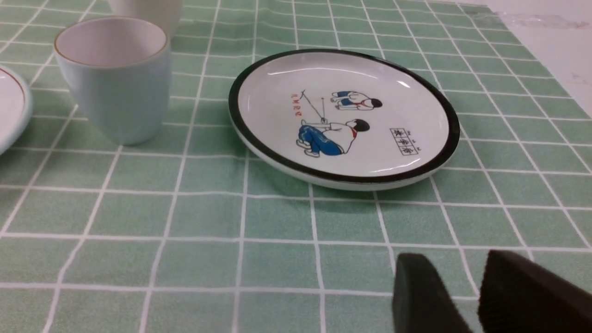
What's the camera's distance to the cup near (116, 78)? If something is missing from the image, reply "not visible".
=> 27.1 cm.
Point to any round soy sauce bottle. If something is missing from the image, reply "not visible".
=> not visible
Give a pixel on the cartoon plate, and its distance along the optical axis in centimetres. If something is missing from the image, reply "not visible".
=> (342, 116), 37.4 cm
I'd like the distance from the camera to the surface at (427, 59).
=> 47.9 cm.
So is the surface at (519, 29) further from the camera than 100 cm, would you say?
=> Nope.
